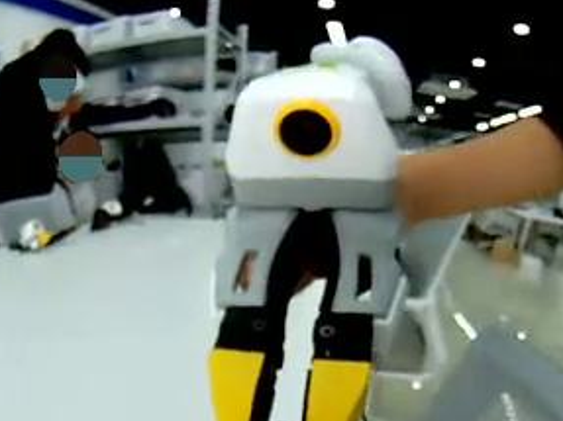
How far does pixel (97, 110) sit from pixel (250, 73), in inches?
approx. 49.7 inches

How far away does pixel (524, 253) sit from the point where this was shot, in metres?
approx. 4.506 metres

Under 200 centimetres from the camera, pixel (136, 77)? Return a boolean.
false

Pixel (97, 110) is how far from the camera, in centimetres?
approx. 244.2 centimetres

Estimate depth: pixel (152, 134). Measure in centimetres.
approx. 258.1 centimetres

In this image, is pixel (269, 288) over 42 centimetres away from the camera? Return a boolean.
false

